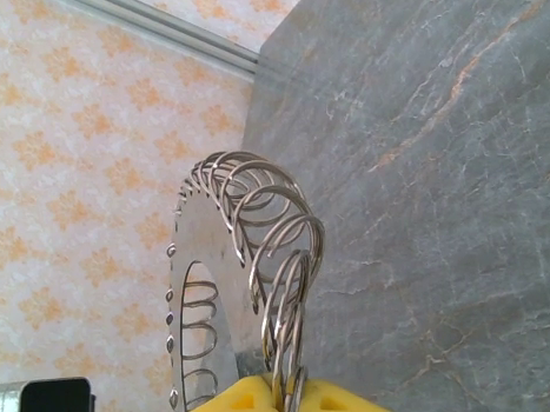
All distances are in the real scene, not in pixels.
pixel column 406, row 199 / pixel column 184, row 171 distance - 50.5 cm
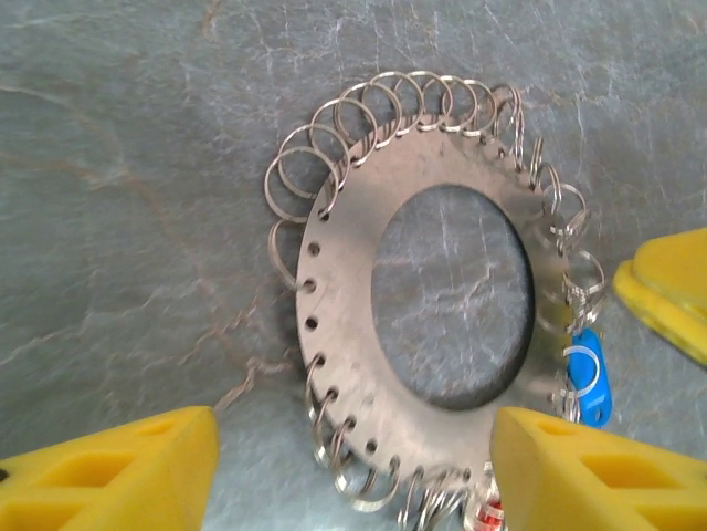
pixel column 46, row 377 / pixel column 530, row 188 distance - 19.4 cm
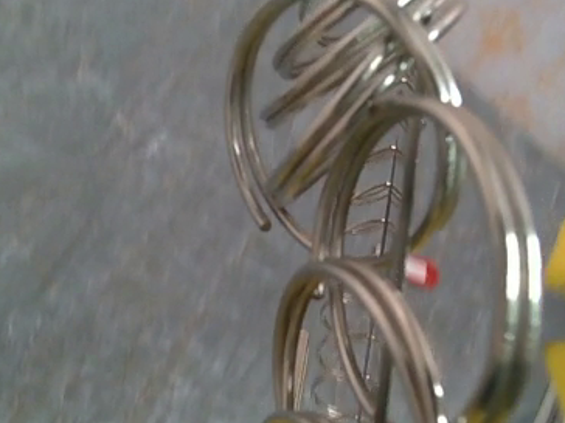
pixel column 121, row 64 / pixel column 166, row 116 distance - 5.6 cm
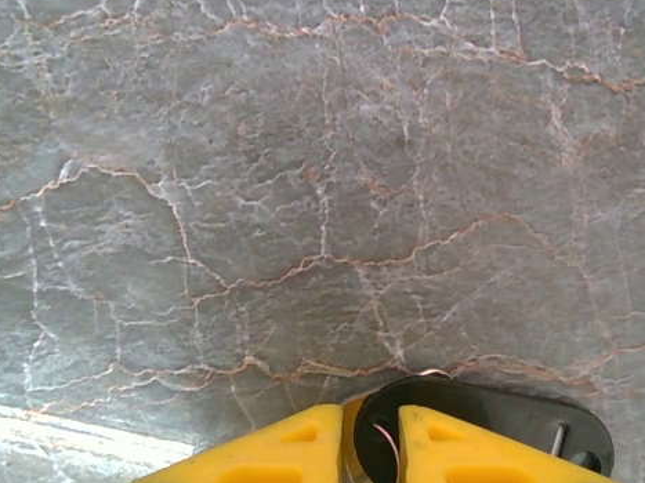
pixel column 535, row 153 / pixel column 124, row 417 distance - 8.6 cm
